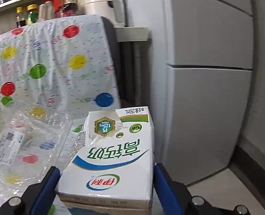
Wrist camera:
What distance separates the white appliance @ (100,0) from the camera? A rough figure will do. Approximately 63cm
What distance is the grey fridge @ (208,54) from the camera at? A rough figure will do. Approximately 52cm
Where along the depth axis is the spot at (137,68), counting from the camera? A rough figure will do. Approximately 62cm
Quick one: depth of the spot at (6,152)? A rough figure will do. Approximately 18cm
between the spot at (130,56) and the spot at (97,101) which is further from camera The spot at (130,56)
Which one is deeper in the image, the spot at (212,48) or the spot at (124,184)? The spot at (212,48)
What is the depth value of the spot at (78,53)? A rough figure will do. Approximately 44cm
